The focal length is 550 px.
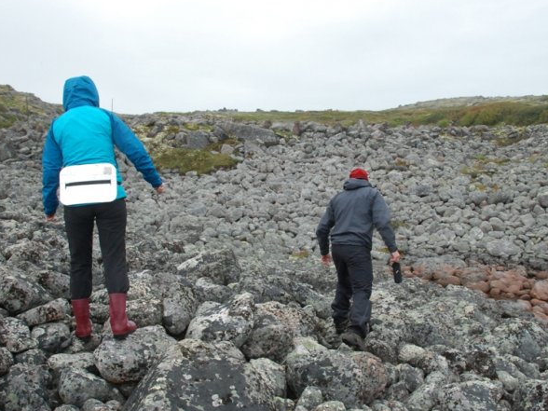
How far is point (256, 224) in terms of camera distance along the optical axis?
19.2 m

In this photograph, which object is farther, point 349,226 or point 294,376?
point 349,226

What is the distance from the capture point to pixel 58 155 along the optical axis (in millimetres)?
6497

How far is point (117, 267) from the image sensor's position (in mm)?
6255

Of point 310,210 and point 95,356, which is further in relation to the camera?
point 310,210

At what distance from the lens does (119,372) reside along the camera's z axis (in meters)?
5.57

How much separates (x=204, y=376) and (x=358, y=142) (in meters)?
25.7

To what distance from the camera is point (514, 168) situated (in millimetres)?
23896

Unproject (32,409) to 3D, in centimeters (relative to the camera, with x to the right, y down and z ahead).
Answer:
(-224, 189, 516)

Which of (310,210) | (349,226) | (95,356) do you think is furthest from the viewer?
(310,210)

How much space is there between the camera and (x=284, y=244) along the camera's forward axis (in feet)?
57.9

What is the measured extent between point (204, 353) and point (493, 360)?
4.10m

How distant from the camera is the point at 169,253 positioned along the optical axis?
468 inches

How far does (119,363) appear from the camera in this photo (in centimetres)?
558

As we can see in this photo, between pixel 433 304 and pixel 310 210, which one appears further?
pixel 310 210

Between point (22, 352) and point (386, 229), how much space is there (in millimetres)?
5196

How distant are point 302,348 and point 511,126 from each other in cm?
3327

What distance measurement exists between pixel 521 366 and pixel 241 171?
1927 centimetres

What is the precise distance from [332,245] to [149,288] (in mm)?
3019

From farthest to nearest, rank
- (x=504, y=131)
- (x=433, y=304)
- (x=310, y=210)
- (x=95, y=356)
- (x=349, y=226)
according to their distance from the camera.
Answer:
1. (x=504, y=131)
2. (x=310, y=210)
3. (x=433, y=304)
4. (x=349, y=226)
5. (x=95, y=356)

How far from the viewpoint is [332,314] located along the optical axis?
9.03 meters

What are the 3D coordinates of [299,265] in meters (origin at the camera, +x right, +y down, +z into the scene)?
(0.74, 1.71, 15.74)

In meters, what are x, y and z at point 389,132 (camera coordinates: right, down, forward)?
(6.61, -4.16, 31.57)
